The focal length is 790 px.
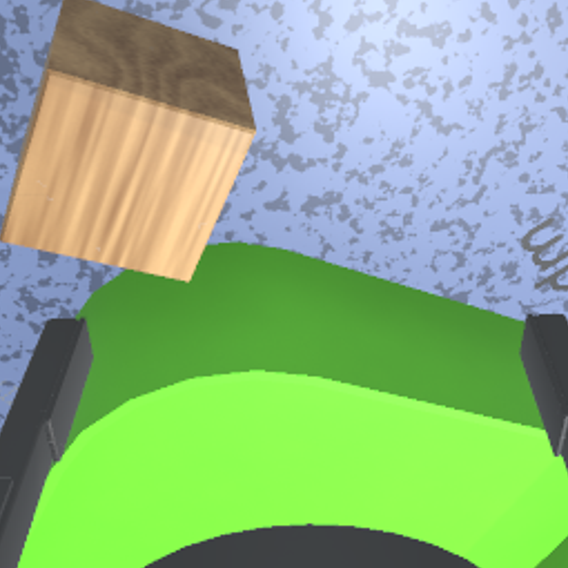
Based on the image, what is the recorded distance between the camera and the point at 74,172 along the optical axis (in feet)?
0.554

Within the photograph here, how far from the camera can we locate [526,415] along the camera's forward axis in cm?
24.1

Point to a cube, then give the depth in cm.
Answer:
[130, 143], 16.6 cm

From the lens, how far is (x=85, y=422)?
21.0 centimetres

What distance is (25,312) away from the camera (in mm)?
250

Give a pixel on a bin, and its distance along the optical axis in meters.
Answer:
[304,448], 0.311 meters
